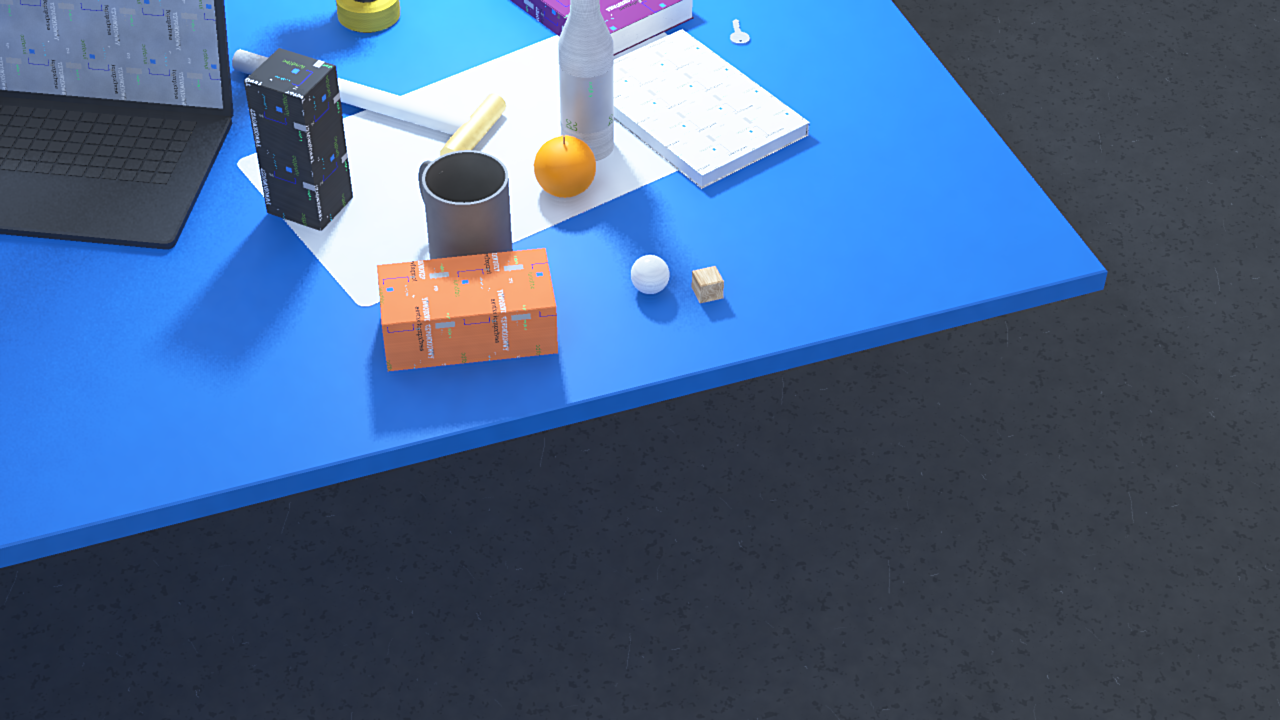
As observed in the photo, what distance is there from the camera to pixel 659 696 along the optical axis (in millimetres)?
2438

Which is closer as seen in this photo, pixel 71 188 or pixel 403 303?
pixel 403 303

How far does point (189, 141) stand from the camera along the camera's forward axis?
2.087m

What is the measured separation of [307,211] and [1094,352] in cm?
140.7

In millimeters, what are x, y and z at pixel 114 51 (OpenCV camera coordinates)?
(-589, -346, 2096)

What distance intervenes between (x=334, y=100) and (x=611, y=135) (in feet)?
1.048

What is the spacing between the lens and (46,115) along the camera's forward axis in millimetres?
2118

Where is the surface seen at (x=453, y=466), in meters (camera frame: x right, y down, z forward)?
(-0.271, 0.155, 2.724)

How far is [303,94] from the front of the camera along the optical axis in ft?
6.157

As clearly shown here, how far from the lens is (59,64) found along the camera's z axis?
2.113 meters

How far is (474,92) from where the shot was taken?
7.130 ft

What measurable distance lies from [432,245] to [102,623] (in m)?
0.917

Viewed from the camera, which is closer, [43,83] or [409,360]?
[409,360]

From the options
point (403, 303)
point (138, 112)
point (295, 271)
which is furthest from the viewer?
point (138, 112)

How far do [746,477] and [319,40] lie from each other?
2.958ft

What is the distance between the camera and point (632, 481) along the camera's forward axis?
8.874 feet

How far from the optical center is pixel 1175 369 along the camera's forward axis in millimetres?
2875
